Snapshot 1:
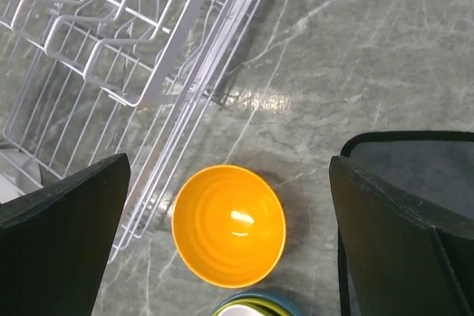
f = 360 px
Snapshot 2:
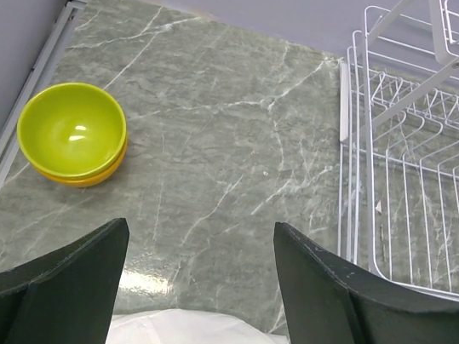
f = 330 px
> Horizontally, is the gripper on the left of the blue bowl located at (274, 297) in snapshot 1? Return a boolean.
true
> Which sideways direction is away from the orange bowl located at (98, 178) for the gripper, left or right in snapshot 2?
right
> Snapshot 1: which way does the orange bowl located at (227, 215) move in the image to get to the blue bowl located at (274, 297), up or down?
down
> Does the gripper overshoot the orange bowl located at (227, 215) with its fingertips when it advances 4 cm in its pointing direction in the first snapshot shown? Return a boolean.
false
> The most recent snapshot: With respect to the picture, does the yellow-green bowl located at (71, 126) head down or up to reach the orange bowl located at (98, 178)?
down
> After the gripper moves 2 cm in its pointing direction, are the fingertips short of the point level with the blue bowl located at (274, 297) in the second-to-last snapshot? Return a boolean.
false
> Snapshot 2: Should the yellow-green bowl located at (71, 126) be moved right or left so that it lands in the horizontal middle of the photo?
right
